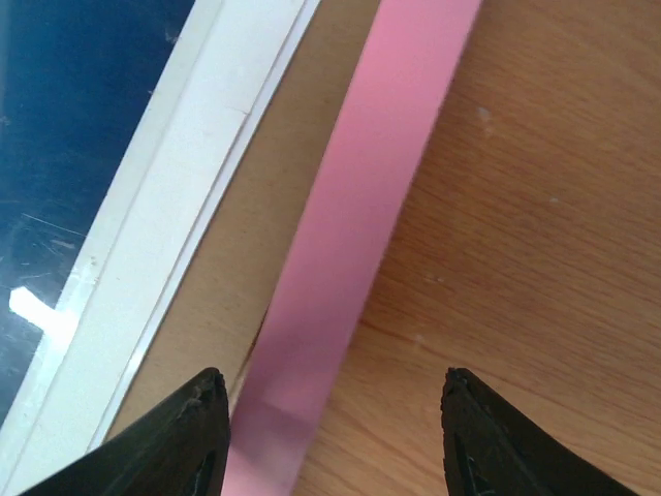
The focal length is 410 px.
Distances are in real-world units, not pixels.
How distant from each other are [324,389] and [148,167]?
0.07 meters

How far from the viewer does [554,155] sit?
11.1 cm

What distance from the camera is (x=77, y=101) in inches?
4.28

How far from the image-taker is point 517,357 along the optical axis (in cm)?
11.7

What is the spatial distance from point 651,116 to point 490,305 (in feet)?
0.22

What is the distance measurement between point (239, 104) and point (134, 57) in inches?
1.21

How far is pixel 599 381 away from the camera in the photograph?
0.12 metres

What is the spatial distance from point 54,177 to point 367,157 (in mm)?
87

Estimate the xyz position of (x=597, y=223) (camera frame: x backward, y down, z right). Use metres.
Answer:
(-0.113, -0.006, 0.075)

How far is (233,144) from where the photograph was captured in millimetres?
109

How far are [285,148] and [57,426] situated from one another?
0.11 meters

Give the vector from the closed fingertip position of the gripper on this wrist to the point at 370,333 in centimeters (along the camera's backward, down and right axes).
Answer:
(-2.2, -0.7, 1.0)

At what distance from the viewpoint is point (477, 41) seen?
0.11 m

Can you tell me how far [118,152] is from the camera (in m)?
0.11

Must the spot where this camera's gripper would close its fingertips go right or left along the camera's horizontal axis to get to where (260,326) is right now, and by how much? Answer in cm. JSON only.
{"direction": "left", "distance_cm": 2.1}

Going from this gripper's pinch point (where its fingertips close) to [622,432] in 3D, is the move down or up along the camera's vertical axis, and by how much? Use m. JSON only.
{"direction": "down", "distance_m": 0.023}

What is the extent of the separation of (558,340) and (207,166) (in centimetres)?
11.1

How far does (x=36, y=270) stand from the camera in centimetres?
11.4

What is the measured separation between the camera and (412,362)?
118mm

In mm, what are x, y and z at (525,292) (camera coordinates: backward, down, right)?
(-115, 13, 56)

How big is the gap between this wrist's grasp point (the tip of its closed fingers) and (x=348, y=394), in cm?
2.6

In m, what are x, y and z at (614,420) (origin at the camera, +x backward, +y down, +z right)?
(-0.119, 0.052, 0.085)
